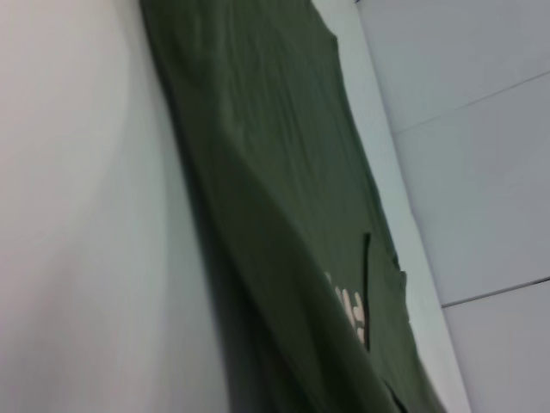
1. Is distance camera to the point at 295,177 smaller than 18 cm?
nope
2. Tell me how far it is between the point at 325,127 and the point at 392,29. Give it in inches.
29.2 in
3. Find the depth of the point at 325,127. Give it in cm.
58.2 cm
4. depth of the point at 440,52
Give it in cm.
113.9 cm
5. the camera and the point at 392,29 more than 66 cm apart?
yep
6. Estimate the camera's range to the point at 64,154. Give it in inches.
7.9 in
